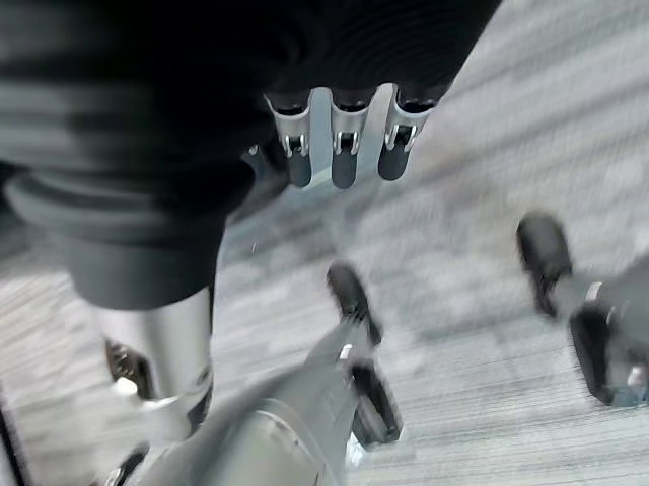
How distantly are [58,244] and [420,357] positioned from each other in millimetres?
642

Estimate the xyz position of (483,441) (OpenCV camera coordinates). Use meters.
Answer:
(0.321, 0.339, 0.592)

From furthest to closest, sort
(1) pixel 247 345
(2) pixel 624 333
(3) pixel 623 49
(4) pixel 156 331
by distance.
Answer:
1. (1) pixel 247 345
2. (3) pixel 623 49
3. (2) pixel 624 333
4. (4) pixel 156 331

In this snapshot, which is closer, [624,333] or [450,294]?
[624,333]

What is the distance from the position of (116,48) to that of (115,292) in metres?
0.055

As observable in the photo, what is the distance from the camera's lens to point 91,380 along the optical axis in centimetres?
95.5

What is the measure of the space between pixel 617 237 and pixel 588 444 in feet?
1.147

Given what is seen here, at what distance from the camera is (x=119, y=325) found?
0.280 feet

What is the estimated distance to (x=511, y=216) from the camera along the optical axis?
54.5 centimetres

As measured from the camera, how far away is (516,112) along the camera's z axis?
1.739ft

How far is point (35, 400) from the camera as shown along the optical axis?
1.083m

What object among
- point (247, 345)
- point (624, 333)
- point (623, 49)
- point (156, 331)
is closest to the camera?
point (156, 331)

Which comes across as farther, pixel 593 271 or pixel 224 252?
pixel 224 252

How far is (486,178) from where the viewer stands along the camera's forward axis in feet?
1.814

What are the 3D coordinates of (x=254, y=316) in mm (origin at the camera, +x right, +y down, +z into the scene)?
(-125, 134, 732)

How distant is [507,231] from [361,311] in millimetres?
283

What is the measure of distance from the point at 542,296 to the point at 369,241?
0.955 ft

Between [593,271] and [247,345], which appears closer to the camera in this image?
[593,271]

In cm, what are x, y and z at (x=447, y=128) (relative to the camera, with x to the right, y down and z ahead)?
(24.5, -22.9, 56.7)

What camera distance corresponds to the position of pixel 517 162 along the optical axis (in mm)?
535

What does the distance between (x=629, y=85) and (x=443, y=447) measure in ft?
2.224

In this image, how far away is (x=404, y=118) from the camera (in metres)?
0.133

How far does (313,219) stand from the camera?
0.664 meters
